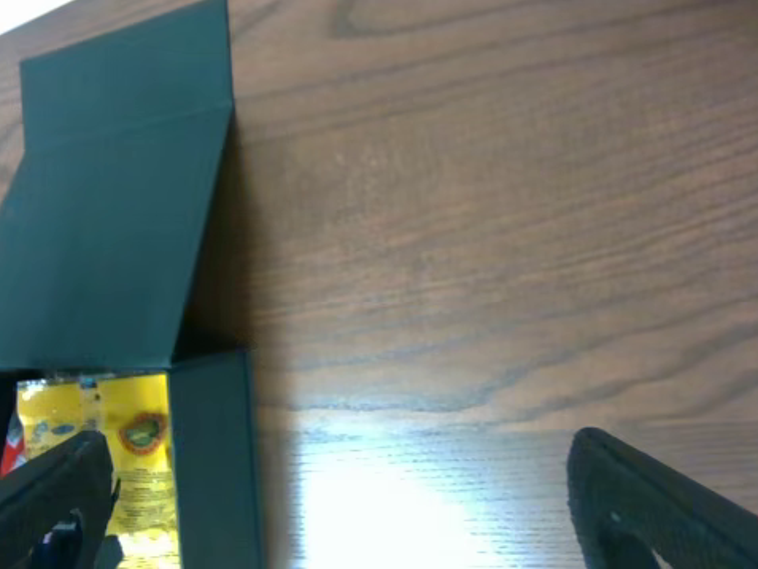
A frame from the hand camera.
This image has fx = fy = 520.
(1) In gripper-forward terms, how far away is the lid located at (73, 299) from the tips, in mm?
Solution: 210mm.
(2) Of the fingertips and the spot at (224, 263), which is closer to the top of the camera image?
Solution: The spot at (224, 263).
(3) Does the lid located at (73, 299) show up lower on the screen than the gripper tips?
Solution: No.
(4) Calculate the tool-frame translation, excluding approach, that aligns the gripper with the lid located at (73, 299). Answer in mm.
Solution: Left: 161mm, down: 71mm.
